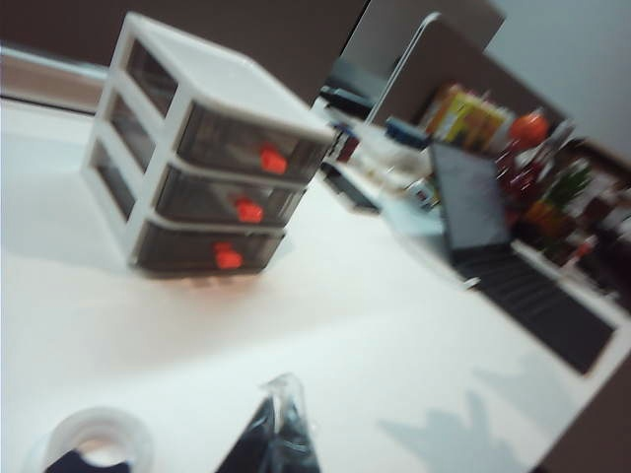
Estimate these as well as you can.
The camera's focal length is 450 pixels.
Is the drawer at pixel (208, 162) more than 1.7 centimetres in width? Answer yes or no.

yes

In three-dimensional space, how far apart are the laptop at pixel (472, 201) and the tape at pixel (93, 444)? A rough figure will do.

roughly 70 centimetres

